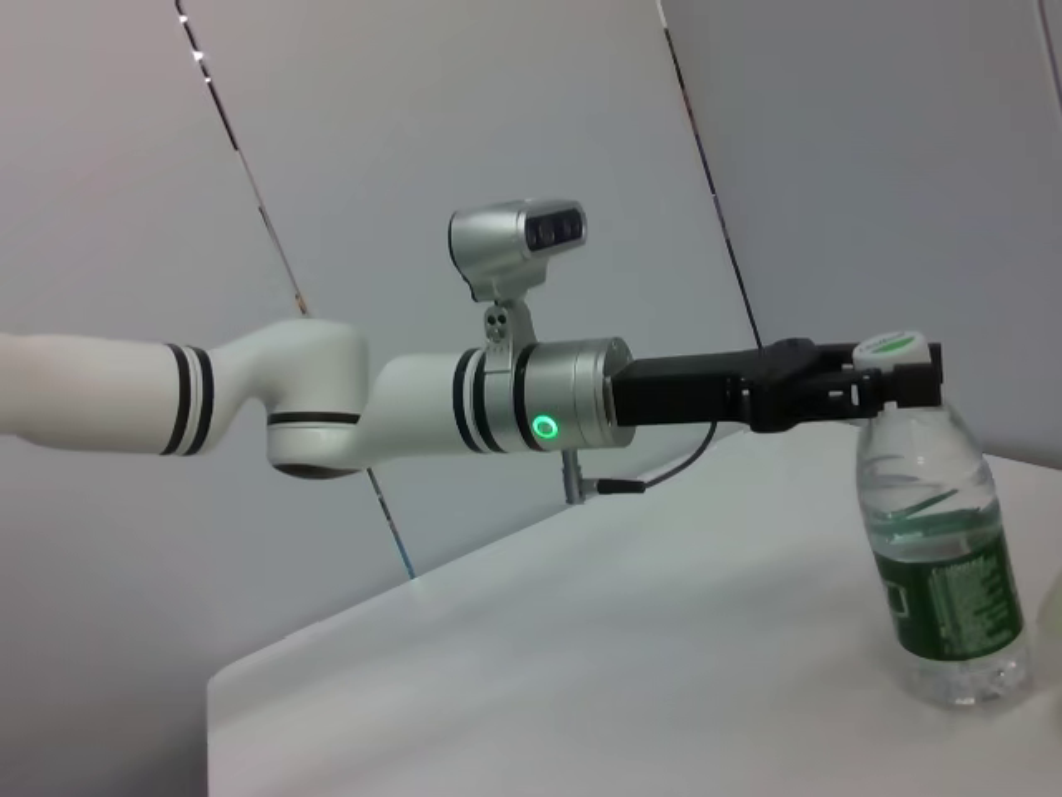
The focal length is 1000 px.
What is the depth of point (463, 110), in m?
0.863
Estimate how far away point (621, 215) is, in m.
0.924
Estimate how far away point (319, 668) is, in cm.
78.9
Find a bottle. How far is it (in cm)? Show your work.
Pixel: (923, 477)
Endpoints: (906, 409), (979, 702)
Apparent size = √((979 − 906)² + (702 − 409)²) = 302 px
True size ≈ 14.6 cm
Distance from the camera = focal length × true size / apparent size = 1000 × 14.6 / 302 = 48.3 cm
